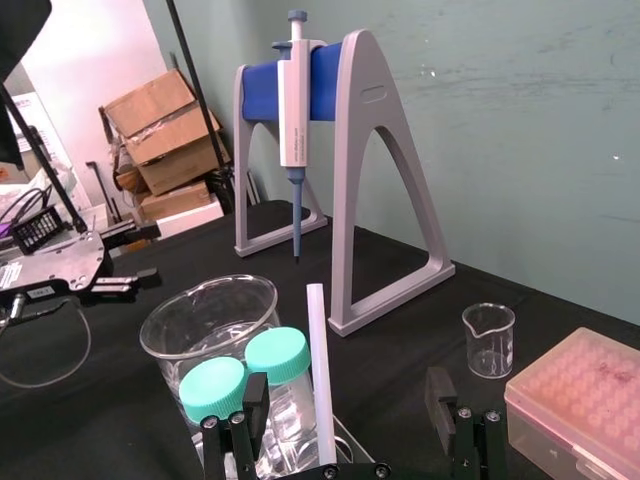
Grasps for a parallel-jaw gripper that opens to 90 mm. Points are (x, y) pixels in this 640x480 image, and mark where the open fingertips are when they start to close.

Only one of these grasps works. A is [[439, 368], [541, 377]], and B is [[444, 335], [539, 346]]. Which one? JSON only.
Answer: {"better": "B", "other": "slips"}

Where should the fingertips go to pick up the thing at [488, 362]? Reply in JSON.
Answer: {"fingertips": [[451, 344], [530, 349]]}

